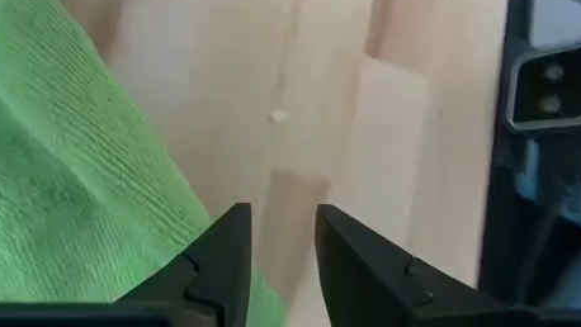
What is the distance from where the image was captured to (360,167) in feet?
0.56

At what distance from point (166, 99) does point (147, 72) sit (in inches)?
0.43

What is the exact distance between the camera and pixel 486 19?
0.20 m

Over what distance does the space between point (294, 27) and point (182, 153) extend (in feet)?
0.21

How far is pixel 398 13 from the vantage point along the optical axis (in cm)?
17.6

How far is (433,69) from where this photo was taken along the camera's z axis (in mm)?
184

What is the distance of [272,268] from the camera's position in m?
0.15

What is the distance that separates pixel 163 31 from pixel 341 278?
103mm

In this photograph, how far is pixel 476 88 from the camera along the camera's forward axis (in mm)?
193

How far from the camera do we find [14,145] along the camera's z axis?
112 mm

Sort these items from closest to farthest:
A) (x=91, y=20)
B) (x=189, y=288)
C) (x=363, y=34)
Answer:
(x=189, y=288)
(x=91, y=20)
(x=363, y=34)

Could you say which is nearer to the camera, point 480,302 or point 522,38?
point 480,302

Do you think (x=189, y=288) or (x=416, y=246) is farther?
(x=416, y=246)

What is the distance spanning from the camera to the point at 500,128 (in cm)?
19.8

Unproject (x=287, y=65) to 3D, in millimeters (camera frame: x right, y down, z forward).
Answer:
(-2, -38, 157)

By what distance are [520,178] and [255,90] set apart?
0.14m

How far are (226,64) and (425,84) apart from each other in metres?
0.09

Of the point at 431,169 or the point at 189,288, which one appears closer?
the point at 189,288

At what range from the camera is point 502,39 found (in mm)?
198

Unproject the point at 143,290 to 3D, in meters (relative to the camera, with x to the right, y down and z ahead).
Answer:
(-0.022, 0.019, 0.060)

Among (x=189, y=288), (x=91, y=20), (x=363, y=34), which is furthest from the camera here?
(x=363, y=34)

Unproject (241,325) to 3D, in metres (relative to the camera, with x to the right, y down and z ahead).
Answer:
(-0.010, 0.032, 0.083)

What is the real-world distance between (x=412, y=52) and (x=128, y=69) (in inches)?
4.61
